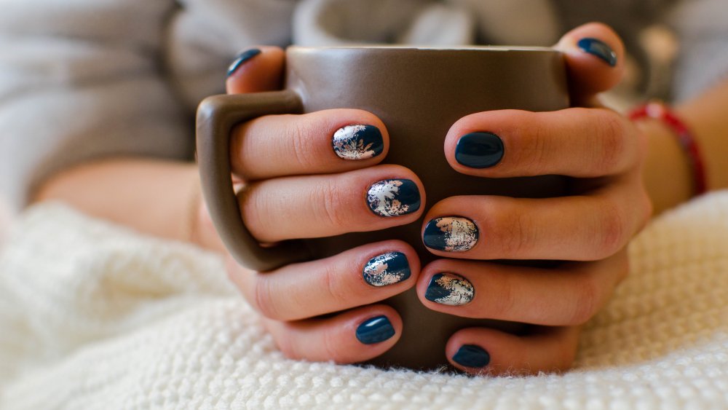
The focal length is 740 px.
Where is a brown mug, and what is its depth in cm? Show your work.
Position in the image: (412, 146)
Edges: (214, 218), (563, 79)
Size in pixels = √((563 - 214)² + (218 - 79)²) = 376 px
True size ≈ 11.2 cm
Depth = focal length · true size / size in pixels = 740 · 11.2 / 376 = 22.0 cm
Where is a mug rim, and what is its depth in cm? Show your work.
Position in the image: (424, 49)
Edges: (286, 49), (559, 51)
Size in pixels = √((559 - 286)² + (51 - 49)²) = 273 px
True size ≈ 8.0 cm
Depth = focal length · true size / size in pixels = 740 · 8.0 / 273 = 21.7 cm
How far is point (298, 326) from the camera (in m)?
0.251
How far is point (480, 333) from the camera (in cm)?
23.1
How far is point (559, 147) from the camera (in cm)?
21.9
